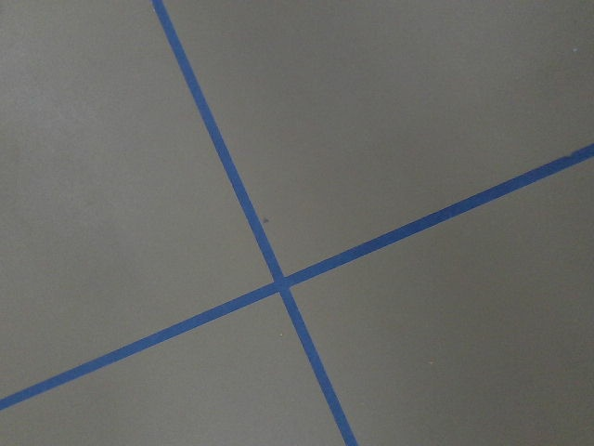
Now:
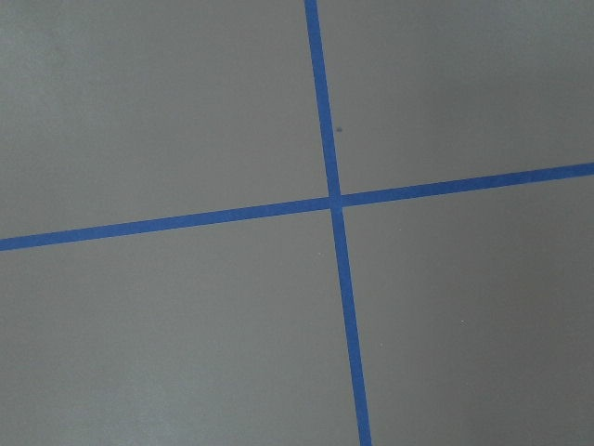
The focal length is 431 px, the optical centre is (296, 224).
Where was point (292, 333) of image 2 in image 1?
[278, 413]
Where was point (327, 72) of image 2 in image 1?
[241, 175]
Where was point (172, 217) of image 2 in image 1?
[147, 337]
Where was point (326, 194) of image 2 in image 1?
[271, 280]
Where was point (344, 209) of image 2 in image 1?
[291, 289]
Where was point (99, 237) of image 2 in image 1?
[93, 370]
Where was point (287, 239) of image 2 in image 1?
[249, 329]
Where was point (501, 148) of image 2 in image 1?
[415, 194]
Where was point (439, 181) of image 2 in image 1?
[368, 240]
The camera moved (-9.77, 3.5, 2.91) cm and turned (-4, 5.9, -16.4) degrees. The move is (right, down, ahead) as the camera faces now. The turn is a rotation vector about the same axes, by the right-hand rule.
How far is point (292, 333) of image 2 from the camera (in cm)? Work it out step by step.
In image 1: (278, 413)
Lens distortion: small
Corrected for the turn = (278, 413) rotated by (4, -5.9, 16.4) degrees = (187, 362)
Shift in x = 187 - 292 = -105 px
Pixels from centre = 187 - 296 = -109 px
Depth = (focal length * move right - pixels from centre * move ahead) / shift = (431 * (-9.77) - (-109) * 2.91) / (-105) = (-4210.87 - (-317.19)) / (-105) = -3893.68 / (-105) = 37.1 cm
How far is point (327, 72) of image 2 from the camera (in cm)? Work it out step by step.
In image 1: (241, 175)
Lens distortion: small
Corrected for the turn = (241, 175) rotated by (4, -5.9, 16.4) degrees = (216, 123)
Shift in x = 216 - 327 = -111 px
Pixels from centre = 216 - 296 = -80 px
Depth = (focal length * move right - pixels from centre * move ahead) / shift = (431 * (-9.77) - (-80) * 2.91) / (-111) = (-4210.87 - (-232.8)) / (-111) = -3978.07 / (-111) = 35.8 cm
